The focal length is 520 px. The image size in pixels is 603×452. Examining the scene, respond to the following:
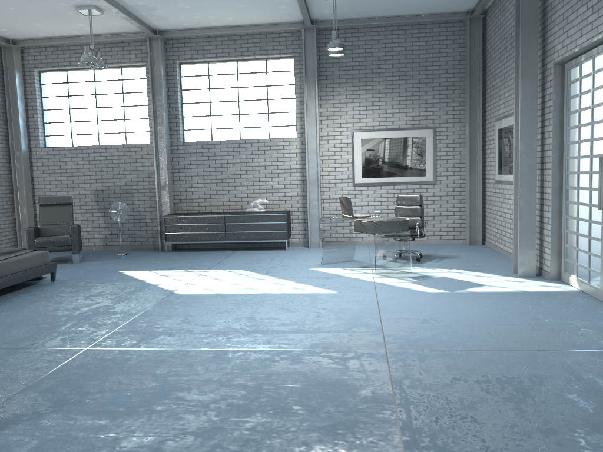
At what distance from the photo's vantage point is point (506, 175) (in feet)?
25.4

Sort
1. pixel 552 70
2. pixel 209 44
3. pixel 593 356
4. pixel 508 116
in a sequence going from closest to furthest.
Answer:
pixel 593 356 < pixel 552 70 < pixel 508 116 < pixel 209 44

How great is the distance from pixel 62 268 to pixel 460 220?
22.2ft

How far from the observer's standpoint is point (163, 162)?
965 cm

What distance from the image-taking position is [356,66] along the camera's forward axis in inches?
368

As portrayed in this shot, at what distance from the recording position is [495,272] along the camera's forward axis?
21.9ft

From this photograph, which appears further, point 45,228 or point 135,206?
point 135,206

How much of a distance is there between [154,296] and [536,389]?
4.15 metres

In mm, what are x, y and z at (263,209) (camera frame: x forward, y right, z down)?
(9401, -684, -292)

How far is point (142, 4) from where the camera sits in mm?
7992

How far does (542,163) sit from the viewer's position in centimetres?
630

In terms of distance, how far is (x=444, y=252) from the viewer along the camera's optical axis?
8450 millimetres

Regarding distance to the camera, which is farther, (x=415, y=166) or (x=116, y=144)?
(x=116, y=144)

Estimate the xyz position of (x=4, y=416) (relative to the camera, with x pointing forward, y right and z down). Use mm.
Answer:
(2967, -1688, 1086)

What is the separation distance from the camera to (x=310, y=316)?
16.0 feet

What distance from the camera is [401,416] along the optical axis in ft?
9.26

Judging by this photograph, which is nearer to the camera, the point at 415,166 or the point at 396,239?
the point at 396,239

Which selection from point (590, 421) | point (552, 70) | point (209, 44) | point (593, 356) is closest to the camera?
point (590, 421)

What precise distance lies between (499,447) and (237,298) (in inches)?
144

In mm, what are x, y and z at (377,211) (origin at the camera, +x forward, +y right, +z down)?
(9553, 1384, -264)

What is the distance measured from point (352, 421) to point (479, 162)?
719 cm

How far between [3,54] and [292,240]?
6.38 meters

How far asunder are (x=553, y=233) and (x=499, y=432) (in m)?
4.08
